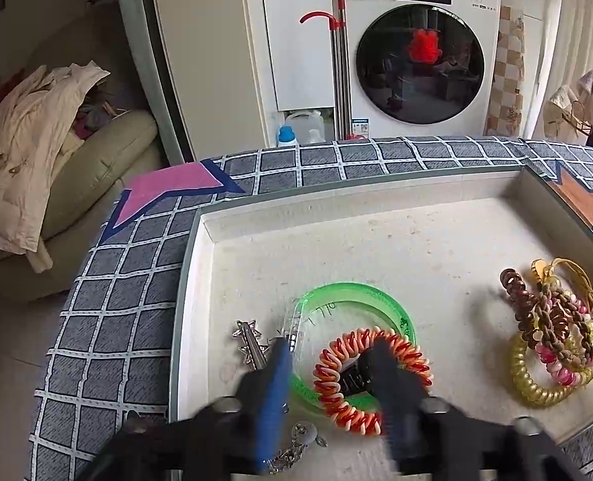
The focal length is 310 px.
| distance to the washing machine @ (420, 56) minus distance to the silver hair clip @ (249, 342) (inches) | 29.9 |
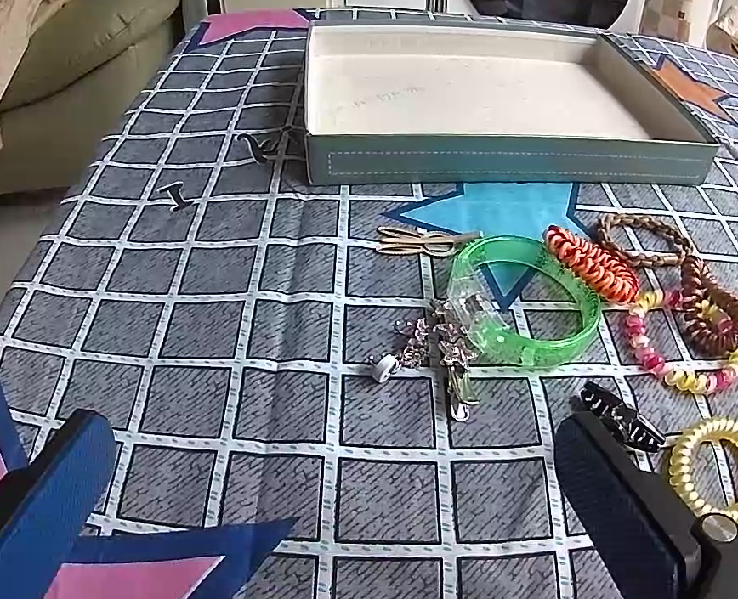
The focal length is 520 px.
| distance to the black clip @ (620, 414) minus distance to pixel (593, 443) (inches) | 3.8 |
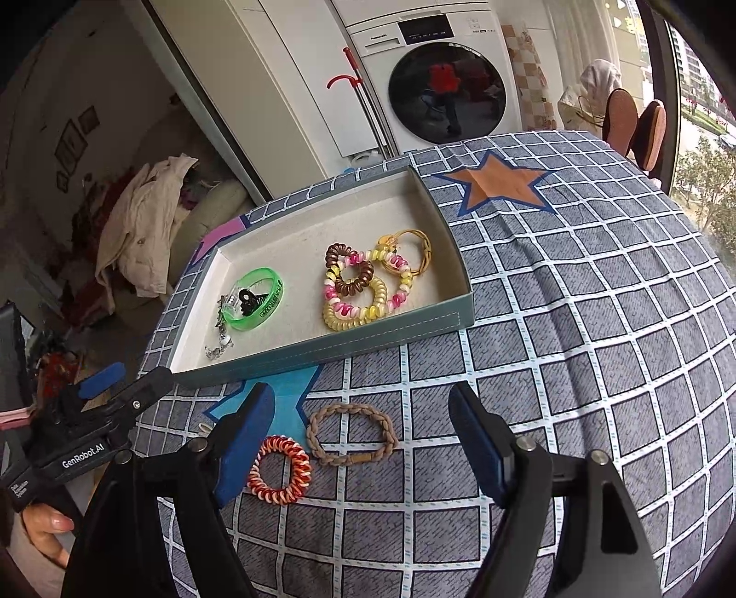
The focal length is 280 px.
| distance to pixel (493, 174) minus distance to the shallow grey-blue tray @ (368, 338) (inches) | 3.8 |
